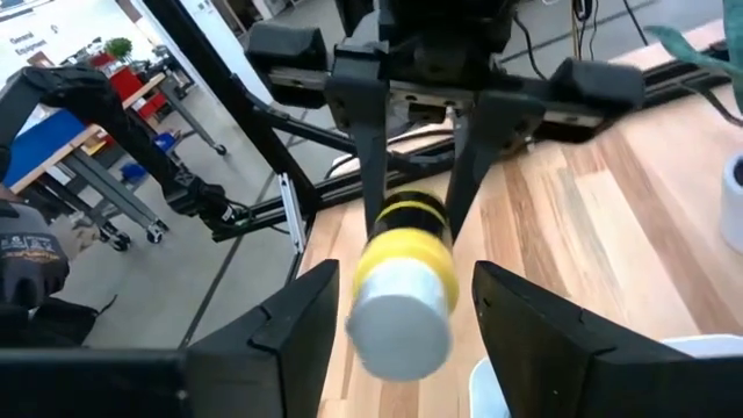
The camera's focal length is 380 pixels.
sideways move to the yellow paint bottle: left by 0.2 centimetres
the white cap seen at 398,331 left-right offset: left by 0.4 centimetres
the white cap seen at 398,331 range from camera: 9.1 centimetres
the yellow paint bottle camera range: 9.0 centimetres
